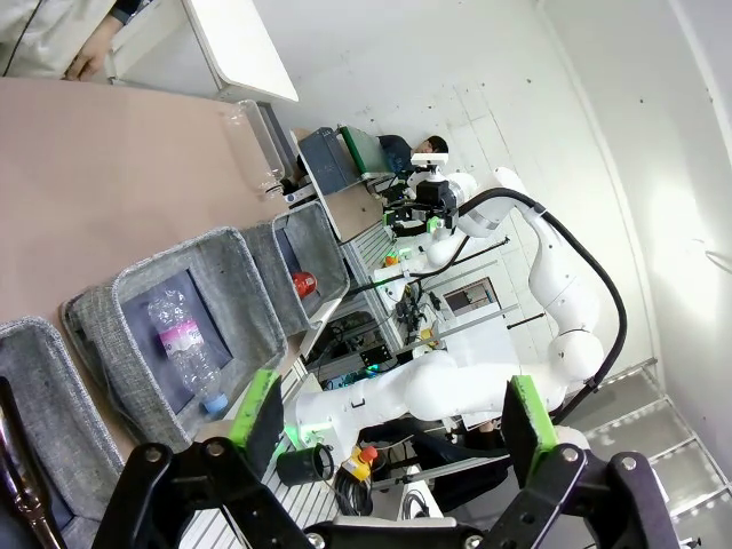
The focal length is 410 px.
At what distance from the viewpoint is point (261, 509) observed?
0.279 feet

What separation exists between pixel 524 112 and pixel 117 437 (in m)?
3.973

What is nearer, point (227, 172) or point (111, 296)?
point (111, 296)

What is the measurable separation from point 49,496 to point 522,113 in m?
4.077

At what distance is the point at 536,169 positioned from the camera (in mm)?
3579

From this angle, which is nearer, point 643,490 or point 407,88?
point 643,490

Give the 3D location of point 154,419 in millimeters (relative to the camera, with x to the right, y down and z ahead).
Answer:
(-240, 135, 396)

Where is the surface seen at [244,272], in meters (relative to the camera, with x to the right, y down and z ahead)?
(-0.235, -0.042, 0.719)

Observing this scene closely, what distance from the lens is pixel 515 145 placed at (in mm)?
3547

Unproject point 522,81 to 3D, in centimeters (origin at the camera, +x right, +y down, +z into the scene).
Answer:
(139.4, -201.9, 337.0)

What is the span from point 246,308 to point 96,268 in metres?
0.307

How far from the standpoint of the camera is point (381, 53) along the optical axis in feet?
11.255

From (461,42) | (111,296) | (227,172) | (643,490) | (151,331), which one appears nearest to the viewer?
(643,490)

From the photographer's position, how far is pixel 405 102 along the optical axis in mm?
3573

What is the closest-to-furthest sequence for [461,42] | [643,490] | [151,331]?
[643,490]
[151,331]
[461,42]

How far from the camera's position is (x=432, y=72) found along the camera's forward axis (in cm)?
345.2

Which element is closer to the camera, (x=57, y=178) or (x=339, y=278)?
(x=57, y=178)

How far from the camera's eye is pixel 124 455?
0.386 m

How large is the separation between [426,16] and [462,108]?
97.9 cm

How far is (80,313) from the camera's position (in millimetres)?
382

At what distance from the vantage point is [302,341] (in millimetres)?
919

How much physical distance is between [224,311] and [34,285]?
0.359 meters
